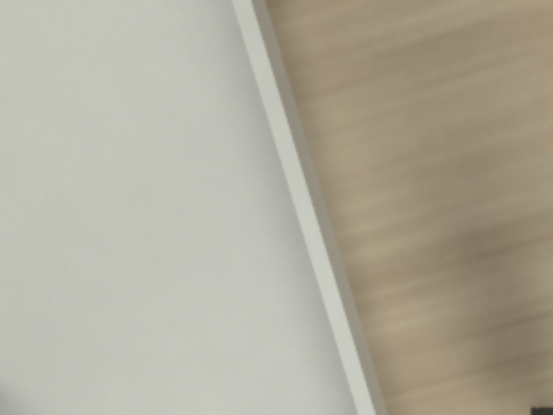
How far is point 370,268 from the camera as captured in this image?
12.6 centimetres

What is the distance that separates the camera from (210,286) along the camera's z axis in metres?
0.126

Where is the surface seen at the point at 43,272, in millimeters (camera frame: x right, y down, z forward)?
(-38, 11, 129)

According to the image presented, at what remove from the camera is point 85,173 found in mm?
123

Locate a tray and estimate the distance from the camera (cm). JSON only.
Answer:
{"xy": [92, 182], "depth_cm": 12.4}

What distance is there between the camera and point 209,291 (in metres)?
0.127

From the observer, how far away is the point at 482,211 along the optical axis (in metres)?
0.122

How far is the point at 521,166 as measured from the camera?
0.119 metres

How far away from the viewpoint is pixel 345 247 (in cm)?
12.6

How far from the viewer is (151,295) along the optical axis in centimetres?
12.8

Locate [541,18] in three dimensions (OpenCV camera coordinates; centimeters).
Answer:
(4.0, -2.9, 11.3)
